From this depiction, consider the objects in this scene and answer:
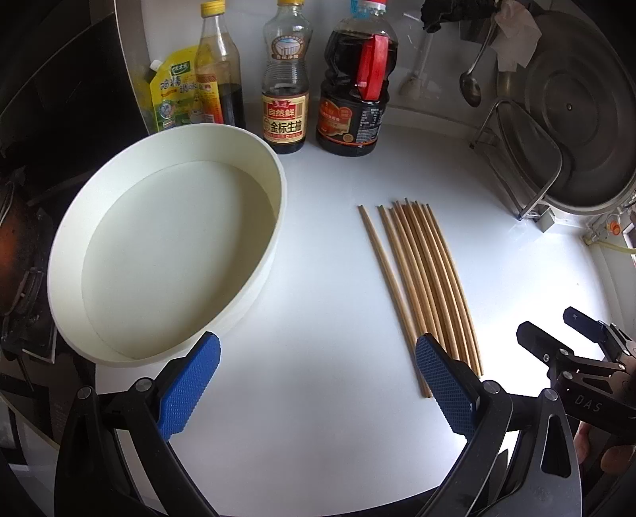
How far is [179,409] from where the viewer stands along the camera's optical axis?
6.4cm

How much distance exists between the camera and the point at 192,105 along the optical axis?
313 millimetres

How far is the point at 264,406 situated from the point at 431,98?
570 mm

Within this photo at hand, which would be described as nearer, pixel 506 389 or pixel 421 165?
pixel 506 389

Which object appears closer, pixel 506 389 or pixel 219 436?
pixel 219 436

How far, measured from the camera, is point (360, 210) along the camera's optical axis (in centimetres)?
30.0

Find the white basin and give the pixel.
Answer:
(274, 223)

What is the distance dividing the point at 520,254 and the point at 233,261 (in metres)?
0.423

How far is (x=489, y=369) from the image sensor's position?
0.708 feet

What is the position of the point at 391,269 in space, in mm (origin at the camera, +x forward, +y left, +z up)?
(262, -81, -4)

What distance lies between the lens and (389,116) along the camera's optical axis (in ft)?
1.331

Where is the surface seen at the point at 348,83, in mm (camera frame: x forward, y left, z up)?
(252, -39, 238)

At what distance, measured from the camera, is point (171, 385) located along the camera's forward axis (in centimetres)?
6.5

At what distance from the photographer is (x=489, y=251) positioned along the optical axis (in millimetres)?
295

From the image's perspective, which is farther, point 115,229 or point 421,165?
point 421,165

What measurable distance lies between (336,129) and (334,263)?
0.653ft

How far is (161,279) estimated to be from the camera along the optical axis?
0.682ft

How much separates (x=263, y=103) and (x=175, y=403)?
33.8cm
